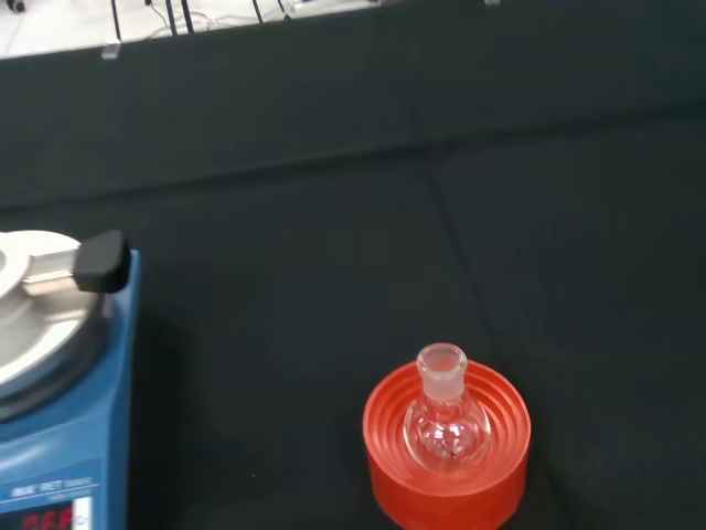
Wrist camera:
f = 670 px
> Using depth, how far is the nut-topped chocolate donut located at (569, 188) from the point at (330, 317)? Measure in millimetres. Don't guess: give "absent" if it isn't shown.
absent
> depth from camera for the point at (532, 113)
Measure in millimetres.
689
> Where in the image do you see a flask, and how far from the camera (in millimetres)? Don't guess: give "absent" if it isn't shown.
(444, 424), 374 mm
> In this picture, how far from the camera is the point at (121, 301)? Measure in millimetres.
462
